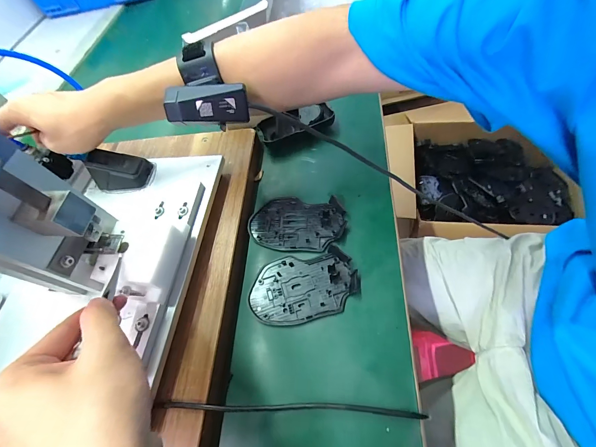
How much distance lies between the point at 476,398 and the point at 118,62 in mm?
1357

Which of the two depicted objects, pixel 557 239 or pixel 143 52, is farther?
pixel 143 52

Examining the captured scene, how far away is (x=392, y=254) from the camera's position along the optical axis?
31.9 cm

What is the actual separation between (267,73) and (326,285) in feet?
0.72

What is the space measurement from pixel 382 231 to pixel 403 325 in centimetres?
10.8

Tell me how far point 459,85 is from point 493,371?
0.35 metres

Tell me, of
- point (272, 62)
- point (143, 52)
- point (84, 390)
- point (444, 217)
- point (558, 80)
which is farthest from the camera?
point (143, 52)

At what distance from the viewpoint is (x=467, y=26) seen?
0.668 ft

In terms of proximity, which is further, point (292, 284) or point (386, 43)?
point (292, 284)

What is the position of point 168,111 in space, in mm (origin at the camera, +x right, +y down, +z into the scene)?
(-110, -96, 238)

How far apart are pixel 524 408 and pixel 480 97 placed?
1.162 feet

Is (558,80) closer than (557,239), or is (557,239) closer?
(558,80)

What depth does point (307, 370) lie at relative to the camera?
271 mm

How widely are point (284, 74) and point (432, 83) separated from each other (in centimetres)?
12.9

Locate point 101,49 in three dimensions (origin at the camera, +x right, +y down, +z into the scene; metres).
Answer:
(-0.668, -0.591, 0.950)

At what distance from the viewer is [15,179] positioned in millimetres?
178

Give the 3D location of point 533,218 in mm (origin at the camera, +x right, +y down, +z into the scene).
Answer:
(644, -13, 766)

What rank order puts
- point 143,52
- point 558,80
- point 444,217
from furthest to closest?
point 143,52 > point 444,217 > point 558,80

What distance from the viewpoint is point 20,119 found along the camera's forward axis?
298mm

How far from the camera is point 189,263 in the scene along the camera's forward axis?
11.60 inches

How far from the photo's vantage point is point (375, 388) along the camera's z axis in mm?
256

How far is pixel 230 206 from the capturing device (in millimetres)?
346

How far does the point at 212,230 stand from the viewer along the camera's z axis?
0.34 m
